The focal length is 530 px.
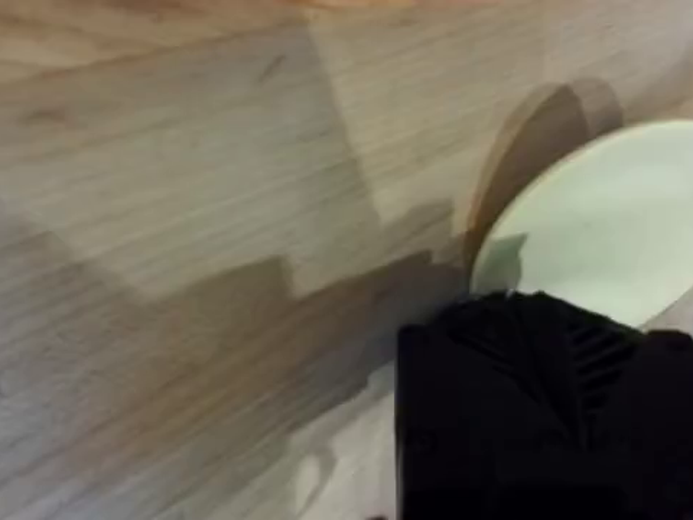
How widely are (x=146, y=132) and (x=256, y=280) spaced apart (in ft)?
0.146

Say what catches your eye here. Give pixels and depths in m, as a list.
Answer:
- table (143, 217): 0.107 m
- cream plate (617, 220): 0.183 m

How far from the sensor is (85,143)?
0.310 feet

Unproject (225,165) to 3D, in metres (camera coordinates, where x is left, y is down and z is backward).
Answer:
(0.025, -0.020, -0.113)

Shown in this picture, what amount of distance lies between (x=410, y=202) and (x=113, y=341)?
0.285ft

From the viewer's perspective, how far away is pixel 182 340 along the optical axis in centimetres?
12.4

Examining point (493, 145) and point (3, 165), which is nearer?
point (3, 165)

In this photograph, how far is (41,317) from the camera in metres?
0.102

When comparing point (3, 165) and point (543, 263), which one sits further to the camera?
point (543, 263)

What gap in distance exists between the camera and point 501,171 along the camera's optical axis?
0.178m

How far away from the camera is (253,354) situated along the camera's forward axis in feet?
0.461

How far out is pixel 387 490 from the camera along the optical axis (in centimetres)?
22.4

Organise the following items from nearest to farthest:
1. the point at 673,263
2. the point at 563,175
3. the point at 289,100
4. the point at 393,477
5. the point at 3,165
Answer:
the point at 3,165 → the point at 289,100 → the point at 563,175 → the point at 673,263 → the point at 393,477

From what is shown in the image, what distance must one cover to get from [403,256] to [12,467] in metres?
0.109

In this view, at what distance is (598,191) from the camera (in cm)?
17.5

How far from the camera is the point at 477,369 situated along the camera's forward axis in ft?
0.477

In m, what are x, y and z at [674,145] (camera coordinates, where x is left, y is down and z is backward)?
(-0.109, -0.038, -0.168)

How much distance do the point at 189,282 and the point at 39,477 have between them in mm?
51
